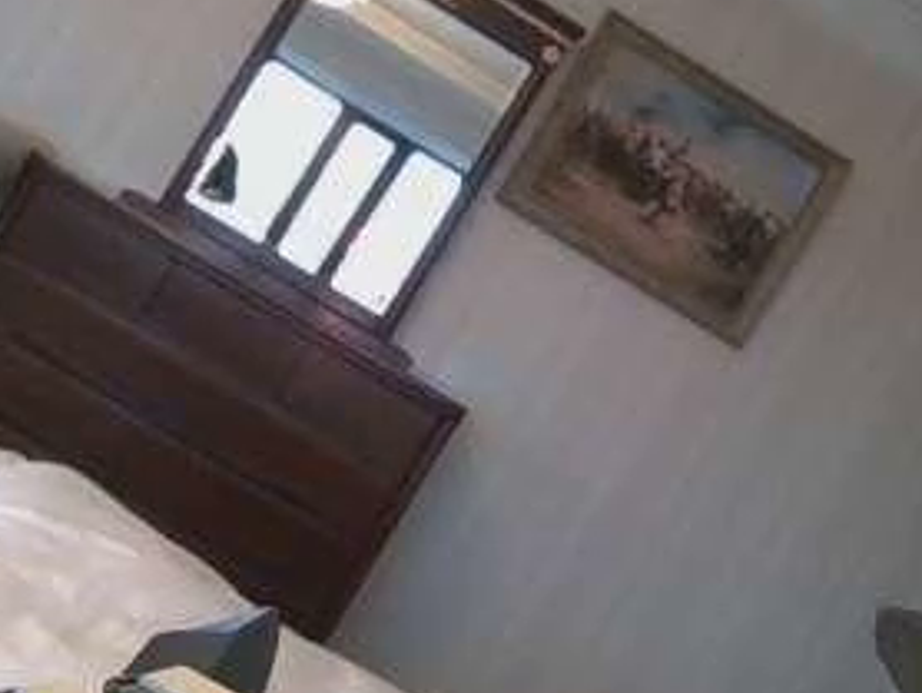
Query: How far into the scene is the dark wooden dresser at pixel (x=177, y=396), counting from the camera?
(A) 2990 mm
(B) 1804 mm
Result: (A)
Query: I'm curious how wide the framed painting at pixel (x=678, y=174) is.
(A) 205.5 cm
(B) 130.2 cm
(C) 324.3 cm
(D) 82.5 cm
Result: (D)
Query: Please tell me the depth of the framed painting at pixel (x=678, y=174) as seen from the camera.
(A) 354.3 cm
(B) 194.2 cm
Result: (A)
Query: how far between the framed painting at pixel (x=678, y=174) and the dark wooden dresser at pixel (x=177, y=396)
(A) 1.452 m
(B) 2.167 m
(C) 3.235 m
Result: (A)
